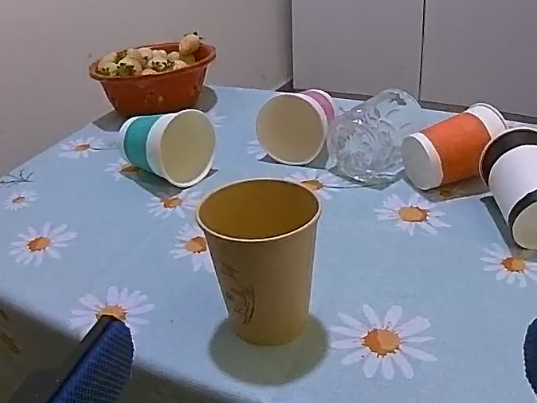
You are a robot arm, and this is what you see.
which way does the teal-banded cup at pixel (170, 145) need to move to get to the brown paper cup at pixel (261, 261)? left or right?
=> Right.
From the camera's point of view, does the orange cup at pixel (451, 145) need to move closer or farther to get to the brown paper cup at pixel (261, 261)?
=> Closer.
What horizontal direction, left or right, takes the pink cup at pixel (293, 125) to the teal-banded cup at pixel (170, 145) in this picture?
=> Left.
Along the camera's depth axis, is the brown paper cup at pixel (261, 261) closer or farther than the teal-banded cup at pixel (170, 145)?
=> Closer.
